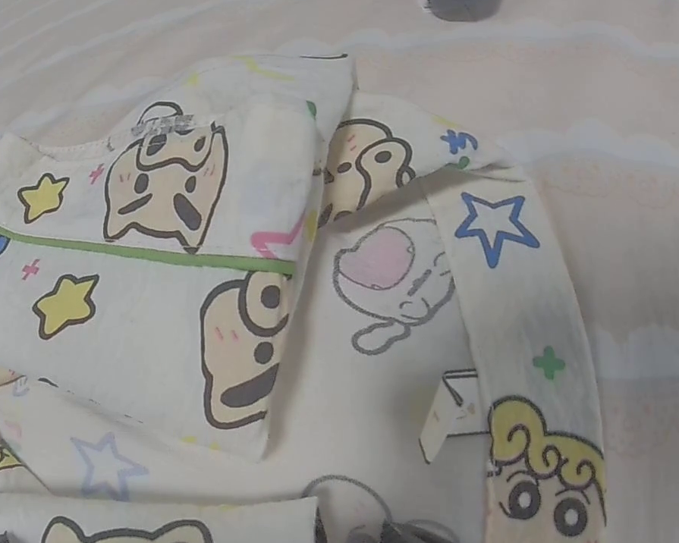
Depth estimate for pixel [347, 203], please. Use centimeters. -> Around 12.4 centimeters
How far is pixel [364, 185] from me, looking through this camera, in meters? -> Around 0.124 meters
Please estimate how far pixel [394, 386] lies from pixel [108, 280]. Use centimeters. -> Around 8.4 centimeters
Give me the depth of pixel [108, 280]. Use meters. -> Around 0.096 meters
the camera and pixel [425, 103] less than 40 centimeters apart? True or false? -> True
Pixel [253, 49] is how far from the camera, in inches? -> Around 7.5 inches
